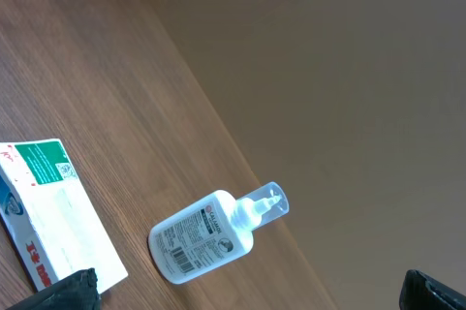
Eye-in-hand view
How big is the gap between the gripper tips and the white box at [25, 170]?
Approximately 7.6 inches.
